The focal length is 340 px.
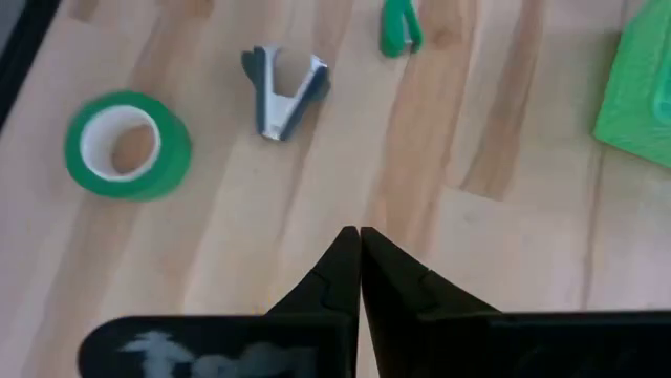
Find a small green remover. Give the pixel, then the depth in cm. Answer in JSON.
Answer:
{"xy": [398, 25], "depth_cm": 21.6}

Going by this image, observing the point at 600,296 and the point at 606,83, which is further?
the point at 606,83

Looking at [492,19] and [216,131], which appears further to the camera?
[492,19]

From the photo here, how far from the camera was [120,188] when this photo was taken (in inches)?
7.22

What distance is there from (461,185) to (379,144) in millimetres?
58

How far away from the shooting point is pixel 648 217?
216 mm

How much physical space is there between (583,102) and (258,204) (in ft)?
0.74

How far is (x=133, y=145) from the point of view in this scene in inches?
8.25

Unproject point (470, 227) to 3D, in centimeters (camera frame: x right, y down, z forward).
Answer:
(8.5, 2.4, 21.1)

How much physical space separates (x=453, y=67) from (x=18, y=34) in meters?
0.28

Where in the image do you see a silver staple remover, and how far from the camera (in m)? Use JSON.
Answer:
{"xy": [277, 109], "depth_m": 0.204}

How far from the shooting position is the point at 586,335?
0.113ft

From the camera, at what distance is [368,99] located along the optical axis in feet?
0.72

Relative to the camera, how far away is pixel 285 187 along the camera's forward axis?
0.21m

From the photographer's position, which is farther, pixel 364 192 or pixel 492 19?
pixel 492 19

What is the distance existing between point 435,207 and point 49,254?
231 millimetres

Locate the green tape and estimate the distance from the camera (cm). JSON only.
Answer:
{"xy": [127, 146], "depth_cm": 21.0}

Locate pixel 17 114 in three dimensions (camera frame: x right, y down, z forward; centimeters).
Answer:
(-19.5, -4.6, 20.9)

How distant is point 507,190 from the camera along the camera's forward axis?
0.707ft

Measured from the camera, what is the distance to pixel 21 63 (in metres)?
0.21
